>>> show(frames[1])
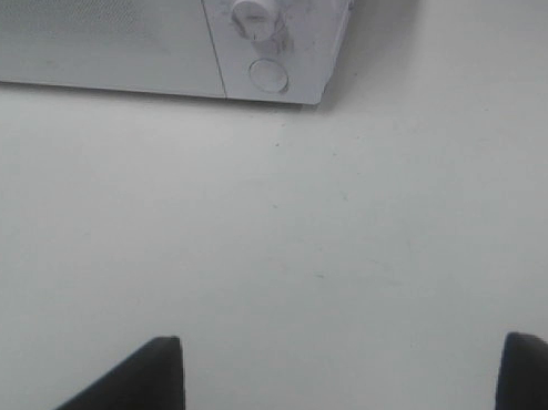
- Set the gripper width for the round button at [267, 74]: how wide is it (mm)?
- ~35 millimeters
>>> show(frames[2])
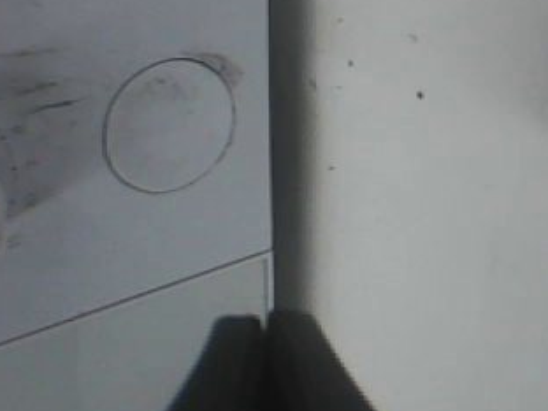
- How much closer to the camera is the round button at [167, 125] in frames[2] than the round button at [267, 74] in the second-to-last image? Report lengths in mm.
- 284 millimeters
